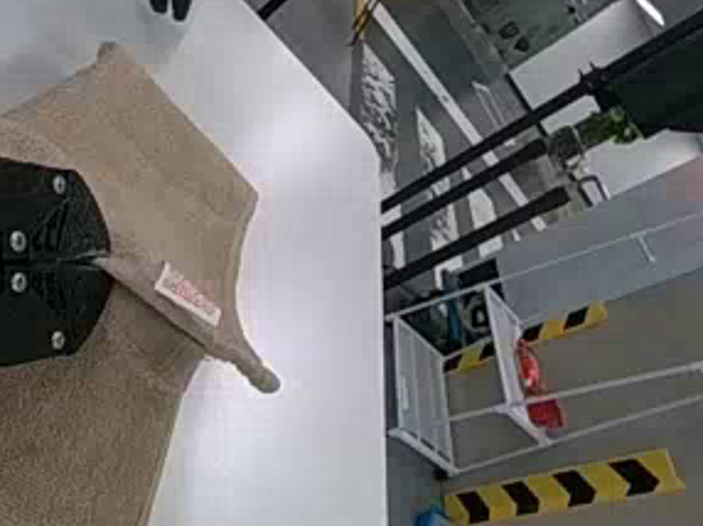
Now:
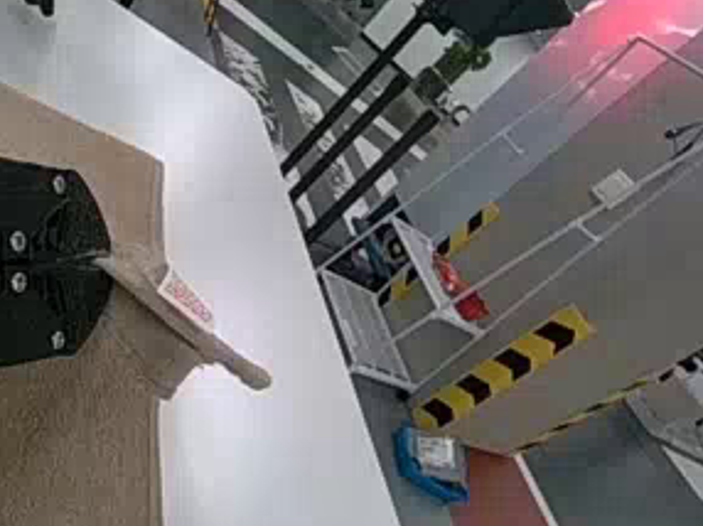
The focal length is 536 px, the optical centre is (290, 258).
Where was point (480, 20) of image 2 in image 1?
[651, 106]
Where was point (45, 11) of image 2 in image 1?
[177, 15]
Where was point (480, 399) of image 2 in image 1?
[524, 512]
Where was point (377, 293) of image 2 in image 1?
[445, 357]
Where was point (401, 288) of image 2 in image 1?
[473, 361]
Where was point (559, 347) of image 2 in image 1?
[634, 491]
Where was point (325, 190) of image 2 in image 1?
[423, 232]
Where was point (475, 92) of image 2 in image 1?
[614, 169]
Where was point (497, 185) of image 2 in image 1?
[614, 287]
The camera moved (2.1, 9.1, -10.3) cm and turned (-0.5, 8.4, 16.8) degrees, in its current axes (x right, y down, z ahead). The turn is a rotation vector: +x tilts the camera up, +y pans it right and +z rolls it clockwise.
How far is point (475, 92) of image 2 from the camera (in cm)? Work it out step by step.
In image 1: (614, 169)
Lens distortion: small
With the camera's turn undone = (614, 169) rotated by (0.5, -8.4, -16.8) degrees = (480, 97)
Shift in x = 480 - 475 = 5 px, too small to triangulate
Depth ≈ 988.1 cm
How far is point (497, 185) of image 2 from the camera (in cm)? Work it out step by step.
In image 1: (614, 287)
Lens distortion: small
With the camera's turn undone = (614, 287) rotated by (0.5, -8.4, -16.8) degrees = (510, 203)
Shift in y = 203 - 185 = 18 px
Pixels from centre = 203 - 258 = -55 px
Depth = (focal length * move down - pixels from centre * move ahead) / shift = (536 * 9.1 - (-55) * (-10.3)) / 18 = (4877.6 - 566.5) / 18 = 4311.1 / 18 = 239.5 cm
